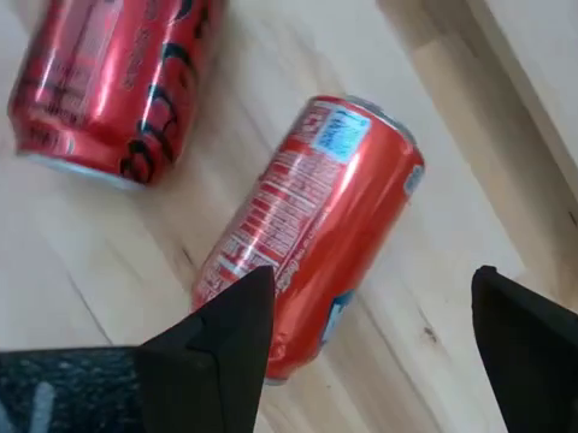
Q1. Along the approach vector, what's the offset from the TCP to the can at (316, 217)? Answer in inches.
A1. Approximately 1.7 inches.

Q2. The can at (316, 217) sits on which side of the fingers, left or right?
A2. Left.

